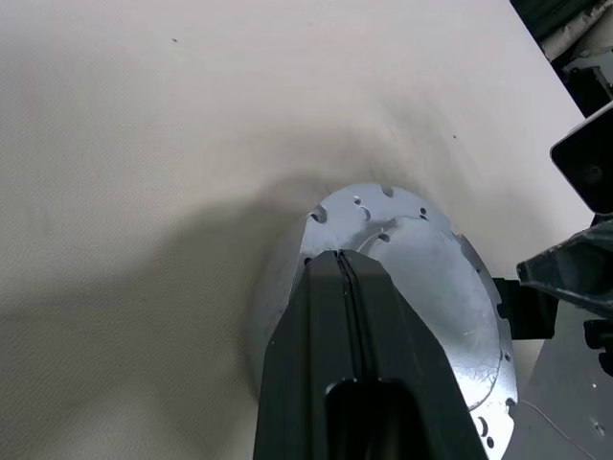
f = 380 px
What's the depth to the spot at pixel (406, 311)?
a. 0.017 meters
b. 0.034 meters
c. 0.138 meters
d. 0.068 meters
d
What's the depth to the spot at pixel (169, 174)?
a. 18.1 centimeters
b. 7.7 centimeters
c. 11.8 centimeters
c
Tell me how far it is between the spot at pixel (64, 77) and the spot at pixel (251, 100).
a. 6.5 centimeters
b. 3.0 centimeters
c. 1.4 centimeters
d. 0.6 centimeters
a
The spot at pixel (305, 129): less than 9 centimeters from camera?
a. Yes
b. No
b
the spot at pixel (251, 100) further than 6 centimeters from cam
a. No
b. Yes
b
